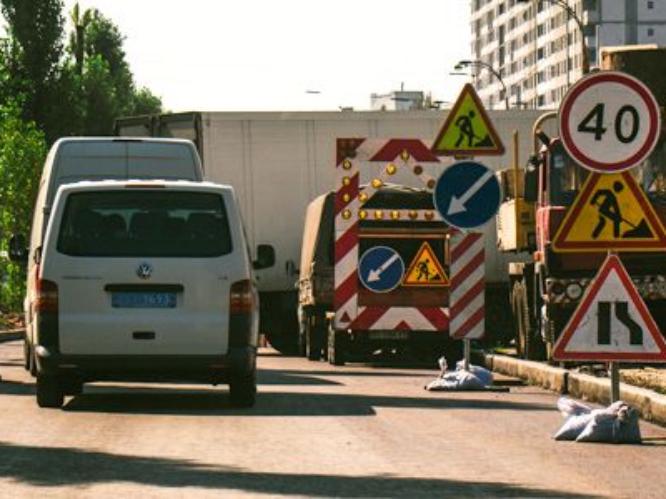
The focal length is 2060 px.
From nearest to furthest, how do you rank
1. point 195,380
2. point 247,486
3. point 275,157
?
point 247,486 → point 195,380 → point 275,157

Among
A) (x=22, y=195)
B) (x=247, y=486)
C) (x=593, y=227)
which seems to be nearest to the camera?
(x=247, y=486)

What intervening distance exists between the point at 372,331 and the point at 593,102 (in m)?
13.6

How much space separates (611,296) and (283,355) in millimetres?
18936

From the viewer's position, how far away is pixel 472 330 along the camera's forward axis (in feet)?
67.7

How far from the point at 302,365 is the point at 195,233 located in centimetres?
1077

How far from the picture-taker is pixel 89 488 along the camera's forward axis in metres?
10.2

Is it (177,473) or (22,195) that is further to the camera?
(22,195)

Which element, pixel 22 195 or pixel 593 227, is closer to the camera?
pixel 593 227

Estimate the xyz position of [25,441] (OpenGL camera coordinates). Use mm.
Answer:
(-1918, -1202, -12973)

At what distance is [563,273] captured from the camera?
2296 centimetres

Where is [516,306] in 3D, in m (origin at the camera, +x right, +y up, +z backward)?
(2.30, -0.72, -25.71)

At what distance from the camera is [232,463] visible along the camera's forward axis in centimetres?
1160

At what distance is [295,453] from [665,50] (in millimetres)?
15609

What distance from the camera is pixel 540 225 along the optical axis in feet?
77.6

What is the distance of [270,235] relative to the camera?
110ft

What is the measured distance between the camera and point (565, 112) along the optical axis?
13.3 m

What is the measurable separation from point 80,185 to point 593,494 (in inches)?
297

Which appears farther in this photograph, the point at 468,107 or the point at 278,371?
the point at 278,371

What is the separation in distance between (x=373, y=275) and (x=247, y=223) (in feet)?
31.6

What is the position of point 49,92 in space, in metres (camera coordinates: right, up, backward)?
(-10.03, 5.56, -73.35)

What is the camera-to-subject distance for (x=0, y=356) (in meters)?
30.7

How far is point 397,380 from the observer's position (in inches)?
877
